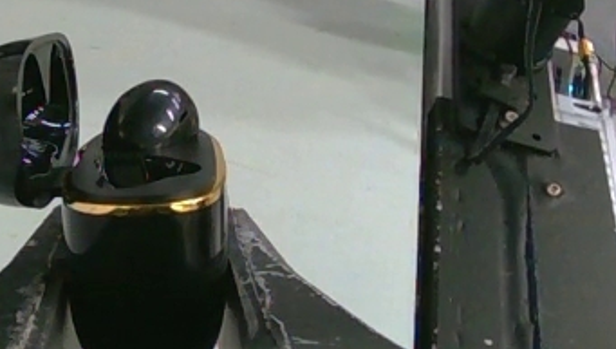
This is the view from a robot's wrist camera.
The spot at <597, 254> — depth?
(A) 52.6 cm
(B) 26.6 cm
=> A
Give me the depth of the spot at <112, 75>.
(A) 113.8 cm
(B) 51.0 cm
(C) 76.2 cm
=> B
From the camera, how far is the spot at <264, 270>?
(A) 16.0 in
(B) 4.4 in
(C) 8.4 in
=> B
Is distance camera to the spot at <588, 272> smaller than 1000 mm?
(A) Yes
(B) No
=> A
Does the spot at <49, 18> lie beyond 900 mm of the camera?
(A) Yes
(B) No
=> B
